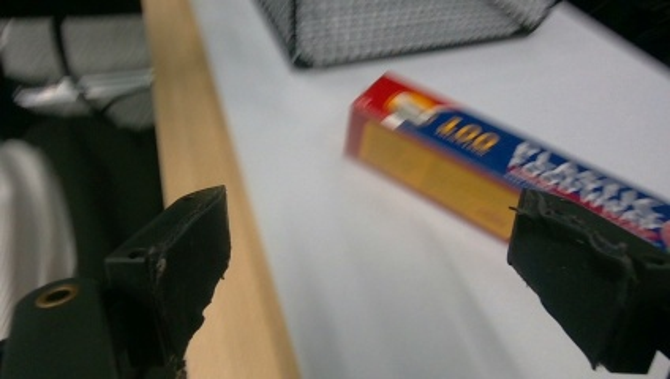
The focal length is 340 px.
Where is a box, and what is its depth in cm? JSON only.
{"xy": [468, 163], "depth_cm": 21.7}
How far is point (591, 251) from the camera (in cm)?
6.7
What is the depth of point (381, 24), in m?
0.416
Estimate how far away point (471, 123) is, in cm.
23.9
